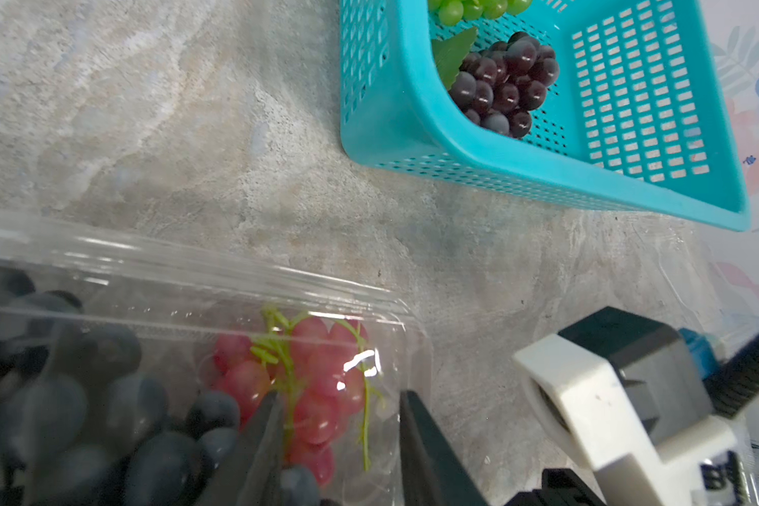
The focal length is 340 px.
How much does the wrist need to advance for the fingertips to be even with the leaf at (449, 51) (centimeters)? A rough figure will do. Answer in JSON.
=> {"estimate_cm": 14}
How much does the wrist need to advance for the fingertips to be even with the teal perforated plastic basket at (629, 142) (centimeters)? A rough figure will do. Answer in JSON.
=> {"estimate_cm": 25}
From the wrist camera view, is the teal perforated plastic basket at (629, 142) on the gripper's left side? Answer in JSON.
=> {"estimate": false}
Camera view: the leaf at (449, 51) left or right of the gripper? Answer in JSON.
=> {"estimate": "right"}
